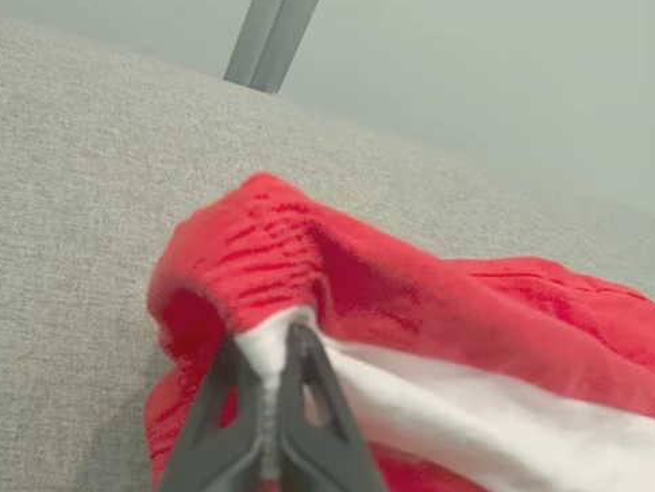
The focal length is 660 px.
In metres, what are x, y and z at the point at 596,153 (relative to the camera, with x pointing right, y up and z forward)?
(0.335, 0.114, 0.885)

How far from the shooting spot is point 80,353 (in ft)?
0.59

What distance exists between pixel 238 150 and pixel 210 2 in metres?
0.35

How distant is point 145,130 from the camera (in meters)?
0.29

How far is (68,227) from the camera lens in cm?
21.7

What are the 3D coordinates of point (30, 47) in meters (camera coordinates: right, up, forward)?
(-0.142, 0.096, 0.312)

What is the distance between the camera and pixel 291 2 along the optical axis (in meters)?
0.64

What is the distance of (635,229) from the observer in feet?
1.69

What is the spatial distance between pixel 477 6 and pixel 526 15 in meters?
0.06

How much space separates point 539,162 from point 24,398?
79.5 centimetres

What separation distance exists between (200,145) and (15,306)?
141 mm

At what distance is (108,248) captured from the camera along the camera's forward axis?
219mm

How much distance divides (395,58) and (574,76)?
0.748 ft

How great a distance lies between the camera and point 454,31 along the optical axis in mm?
727

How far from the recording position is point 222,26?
2.074 ft

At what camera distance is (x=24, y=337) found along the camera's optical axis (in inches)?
6.88

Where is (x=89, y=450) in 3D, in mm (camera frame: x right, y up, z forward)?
(-60, -52, 159)
